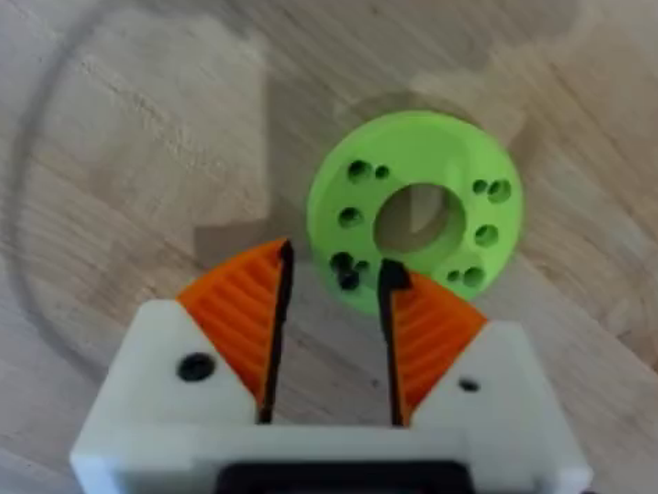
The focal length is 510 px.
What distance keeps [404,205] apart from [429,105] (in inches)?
1.65

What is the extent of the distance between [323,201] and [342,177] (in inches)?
0.46

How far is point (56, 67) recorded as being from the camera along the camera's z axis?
0.603 ft

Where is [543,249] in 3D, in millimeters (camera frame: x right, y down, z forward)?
(99, 1, 236)

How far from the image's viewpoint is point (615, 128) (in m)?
0.217

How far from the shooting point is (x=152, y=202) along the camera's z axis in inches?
8.14

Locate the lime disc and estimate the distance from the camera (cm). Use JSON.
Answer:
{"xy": [415, 216], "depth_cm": 21.8}

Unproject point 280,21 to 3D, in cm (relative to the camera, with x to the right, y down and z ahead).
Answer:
(-1.8, -8.3, 18.7)

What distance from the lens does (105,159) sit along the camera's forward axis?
0.198 m

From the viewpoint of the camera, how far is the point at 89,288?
8.59 inches

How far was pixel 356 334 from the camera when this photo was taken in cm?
24.2

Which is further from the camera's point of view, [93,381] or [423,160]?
[93,381]

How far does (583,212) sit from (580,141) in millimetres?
33

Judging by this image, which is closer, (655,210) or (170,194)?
(170,194)

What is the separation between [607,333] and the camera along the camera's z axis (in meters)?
0.259

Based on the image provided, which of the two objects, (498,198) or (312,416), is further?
(312,416)

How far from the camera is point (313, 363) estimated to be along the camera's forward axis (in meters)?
0.246

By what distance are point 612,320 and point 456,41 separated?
0.527 feet
